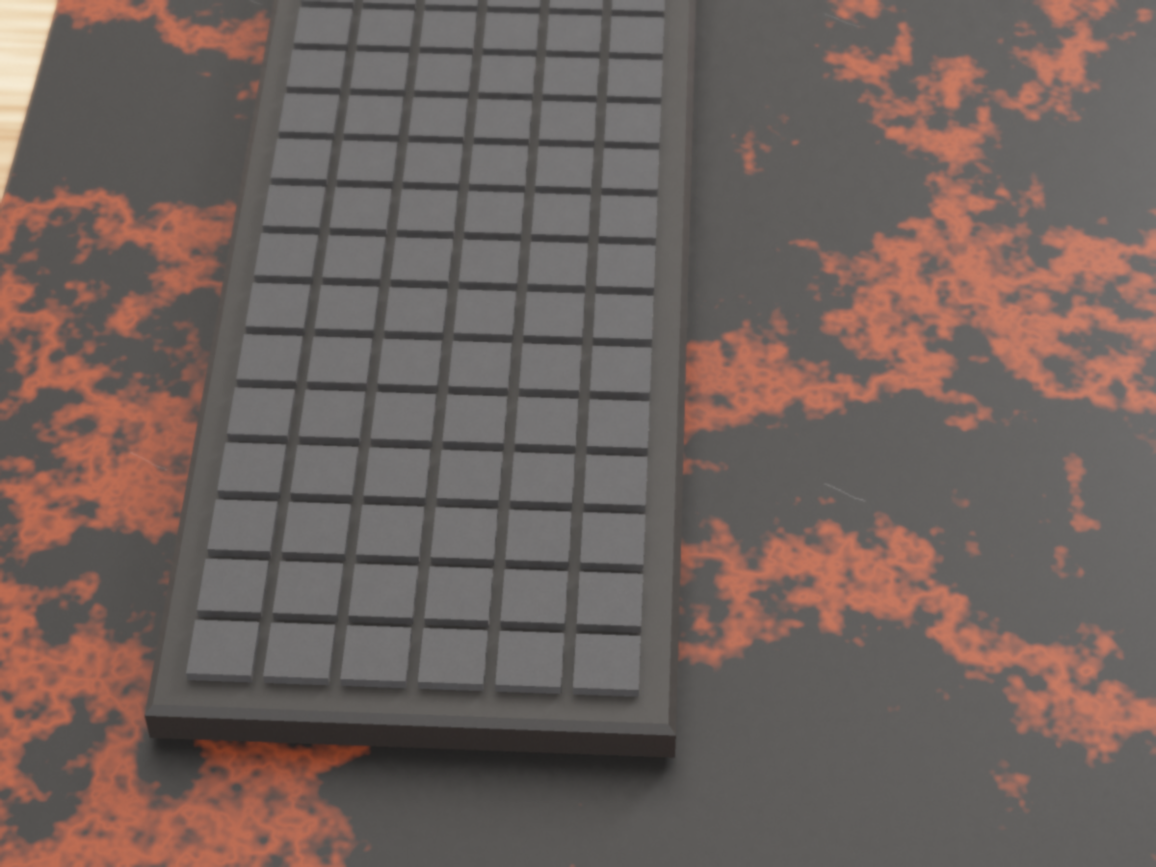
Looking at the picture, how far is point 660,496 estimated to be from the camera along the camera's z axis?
2.219 ft

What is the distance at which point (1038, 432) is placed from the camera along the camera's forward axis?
2.322ft

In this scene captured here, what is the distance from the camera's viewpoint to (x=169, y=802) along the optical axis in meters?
0.635

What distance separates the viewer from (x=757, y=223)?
758mm

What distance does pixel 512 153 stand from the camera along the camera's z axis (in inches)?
29.62

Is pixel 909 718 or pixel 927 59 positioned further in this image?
pixel 927 59

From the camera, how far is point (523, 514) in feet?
2.194

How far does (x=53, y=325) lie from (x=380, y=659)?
6.33 inches

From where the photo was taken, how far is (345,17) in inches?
31.08

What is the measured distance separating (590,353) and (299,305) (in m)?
0.081

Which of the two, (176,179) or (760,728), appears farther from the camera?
(176,179)

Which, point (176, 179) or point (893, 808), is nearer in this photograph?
point (893, 808)

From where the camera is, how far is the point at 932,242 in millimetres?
753

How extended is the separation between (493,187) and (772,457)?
0.383 ft

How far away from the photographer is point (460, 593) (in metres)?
0.653

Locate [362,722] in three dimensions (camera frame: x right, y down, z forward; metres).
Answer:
(-0.052, 0.071, 0.635)

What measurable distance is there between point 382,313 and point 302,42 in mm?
111

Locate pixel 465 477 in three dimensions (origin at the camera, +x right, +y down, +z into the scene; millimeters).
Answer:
(-29, 11, 677)

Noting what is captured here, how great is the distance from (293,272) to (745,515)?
144 mm

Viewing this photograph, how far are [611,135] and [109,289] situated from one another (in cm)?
15.1

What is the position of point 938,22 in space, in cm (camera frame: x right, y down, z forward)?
(11.3, -12.8, 81.2)
